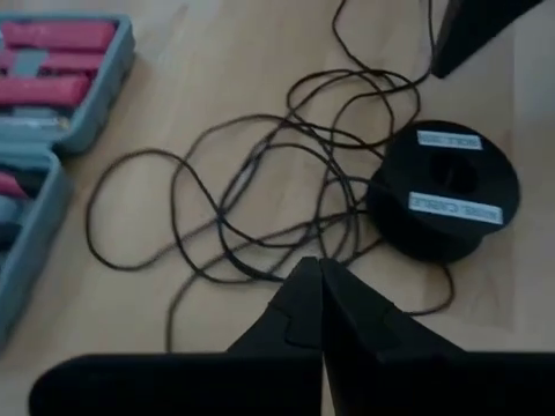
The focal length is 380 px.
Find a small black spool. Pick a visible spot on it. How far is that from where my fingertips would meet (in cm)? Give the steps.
Where the fingertips would meet: at (320, 277), depth ≈ 11.0 cm
Small black spool: at (443, 191), depth ≈ 17.3 cm
Ahead = object depth - fingertip depth = 17.3 - 11.0 = 6.3 cm
Right of the fingertips ≈ 6.3 cm
Down from the fingertips ≈ -2.8 cm
Total distance = √(ahead² + right² + down²) = √(6.3² + 6.3² + (-2.8)²) = 9.3 cm
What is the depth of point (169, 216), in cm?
22.5
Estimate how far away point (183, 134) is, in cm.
25.5
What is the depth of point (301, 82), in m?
0.269
